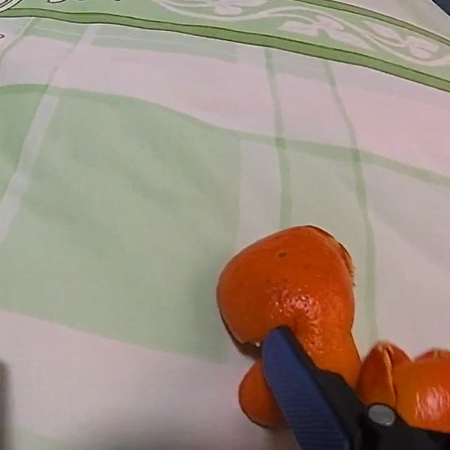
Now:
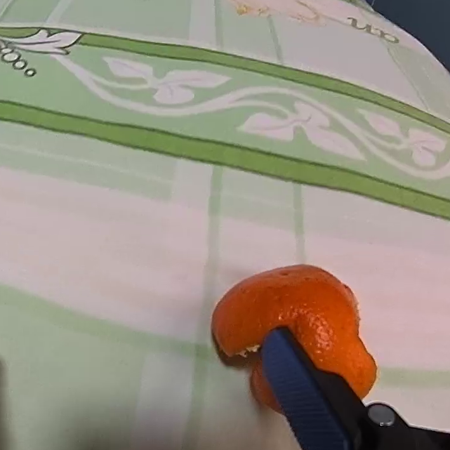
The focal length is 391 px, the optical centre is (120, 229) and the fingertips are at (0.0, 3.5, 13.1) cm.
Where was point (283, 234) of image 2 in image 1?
[322, 86]
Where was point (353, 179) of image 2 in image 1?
[367, 60]
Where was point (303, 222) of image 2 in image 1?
[334, 80]
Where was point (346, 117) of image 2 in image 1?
[356, 25]
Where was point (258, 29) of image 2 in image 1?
out of view
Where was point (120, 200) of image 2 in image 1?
[204, 62]
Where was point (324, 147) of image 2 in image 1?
[342, 41]
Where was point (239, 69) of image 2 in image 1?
out of view
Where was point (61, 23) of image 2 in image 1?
out of view
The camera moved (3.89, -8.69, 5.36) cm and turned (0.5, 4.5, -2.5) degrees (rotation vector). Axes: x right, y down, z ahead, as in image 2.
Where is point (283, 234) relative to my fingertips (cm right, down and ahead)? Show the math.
In image 1: (322, 86)
Lens distortion: too large to triangulate
Depth ≈ 16.8 cm
Right of the camera ≈ 7.5 cm
Down from the camera ≈ 0.2 cm
Offset = (right, down, depth) - fingertips = (7.5, 0.2, 16.8) - (0.0, 3.5, 13.1) = (7.5, -3.3, 3.7) cm
Between the fingers? no
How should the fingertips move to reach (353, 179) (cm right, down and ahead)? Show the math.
In image 1: (367, 60)
Lens distortion: too large to triangulate
Depth ≈ 18.4 cm
Right of the camera ≈ 12.7 cm
Down from the camera ≈ -2.8 cm
Offset = (right, down, depth) - fingertips = (12.7, -2.8, 18.4) - (0.0, 3.5, 13.1) = (12.7, -6.3, 5.3) cm
Between the fingers? no
